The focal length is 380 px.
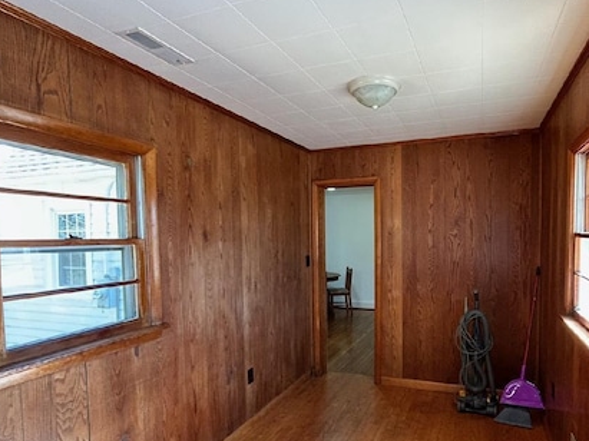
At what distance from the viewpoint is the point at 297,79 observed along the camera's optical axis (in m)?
2.40

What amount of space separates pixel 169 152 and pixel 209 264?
2.58 feet

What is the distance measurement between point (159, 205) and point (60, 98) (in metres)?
0.70

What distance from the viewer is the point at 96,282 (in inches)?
83.1

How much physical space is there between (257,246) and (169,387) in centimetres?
133

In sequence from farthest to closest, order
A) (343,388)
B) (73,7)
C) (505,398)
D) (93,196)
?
(343,388) → (505,398) → (93,196) → (73,7)

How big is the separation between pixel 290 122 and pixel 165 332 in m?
1.89

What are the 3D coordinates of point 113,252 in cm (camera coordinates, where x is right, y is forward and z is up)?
(-96, 224, -19)

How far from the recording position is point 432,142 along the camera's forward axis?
3.65 m

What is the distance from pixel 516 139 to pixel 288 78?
2.26m

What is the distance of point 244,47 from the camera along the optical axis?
2.05 m

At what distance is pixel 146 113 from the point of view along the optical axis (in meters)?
2.38

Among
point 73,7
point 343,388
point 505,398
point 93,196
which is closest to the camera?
point 73,7

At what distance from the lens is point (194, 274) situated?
8.68ft

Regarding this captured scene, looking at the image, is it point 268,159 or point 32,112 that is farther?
point 268,159

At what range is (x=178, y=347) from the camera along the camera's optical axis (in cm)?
248

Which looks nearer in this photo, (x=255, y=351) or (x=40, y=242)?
(x=40, y=242)

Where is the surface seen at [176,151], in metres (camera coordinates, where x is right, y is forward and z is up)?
(-0.70, 2.58, 0.42)

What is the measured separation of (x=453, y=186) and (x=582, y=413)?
225 centimetres

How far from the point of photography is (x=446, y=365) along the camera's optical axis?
350 cm

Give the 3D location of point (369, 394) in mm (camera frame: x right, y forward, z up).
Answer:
(743, 3542, -1716)

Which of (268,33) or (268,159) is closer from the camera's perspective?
(268,33)

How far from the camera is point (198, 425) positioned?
2591 mm
